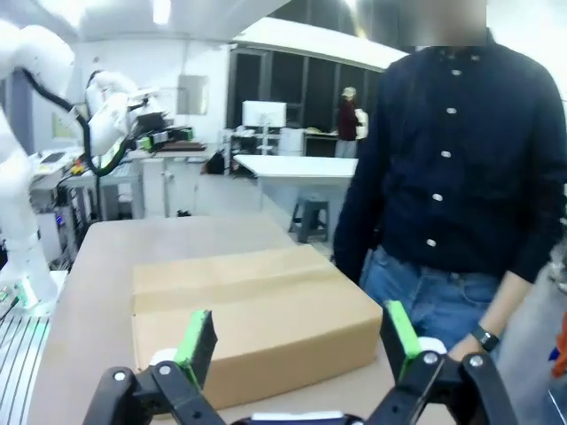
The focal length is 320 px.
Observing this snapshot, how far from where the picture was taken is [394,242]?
2.069ft

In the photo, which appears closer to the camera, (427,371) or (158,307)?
(427,371)

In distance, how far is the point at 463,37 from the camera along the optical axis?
41.4cm

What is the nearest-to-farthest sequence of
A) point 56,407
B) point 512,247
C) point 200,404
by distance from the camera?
point 200,404 → point 56,407 → point 512,247

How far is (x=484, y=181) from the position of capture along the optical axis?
456mm

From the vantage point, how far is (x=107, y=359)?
0.43 m

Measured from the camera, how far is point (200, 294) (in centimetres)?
45.7

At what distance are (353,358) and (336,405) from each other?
0.07m

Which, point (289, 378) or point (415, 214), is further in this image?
point (415, 214)

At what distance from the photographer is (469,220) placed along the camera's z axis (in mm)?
491

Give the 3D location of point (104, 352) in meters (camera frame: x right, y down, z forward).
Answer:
(-0.280, 0.209, 0.438)

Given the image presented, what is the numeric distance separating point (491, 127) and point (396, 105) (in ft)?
0.64

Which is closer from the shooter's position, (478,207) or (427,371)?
(427,371)

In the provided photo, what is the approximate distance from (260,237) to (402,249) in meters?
0.42

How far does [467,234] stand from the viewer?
50.1 cm

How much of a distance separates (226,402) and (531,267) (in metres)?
0.52

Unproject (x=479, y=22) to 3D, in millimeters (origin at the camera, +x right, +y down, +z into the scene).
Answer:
(335, -334, 388)

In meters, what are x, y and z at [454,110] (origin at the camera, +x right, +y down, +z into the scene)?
(0.295, -0.189, 0.467)

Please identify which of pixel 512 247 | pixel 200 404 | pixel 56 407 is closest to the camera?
pixel 200 404

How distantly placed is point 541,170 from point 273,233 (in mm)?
721

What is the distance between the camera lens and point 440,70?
18.91 inches

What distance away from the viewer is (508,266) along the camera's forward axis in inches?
18.94
